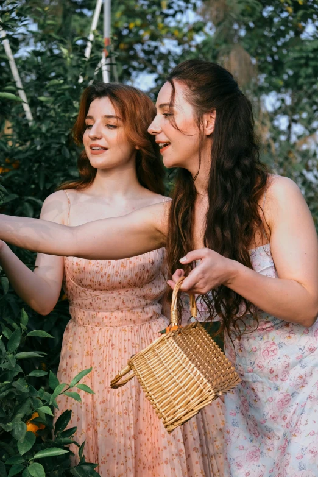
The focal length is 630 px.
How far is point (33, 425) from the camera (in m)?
1.833
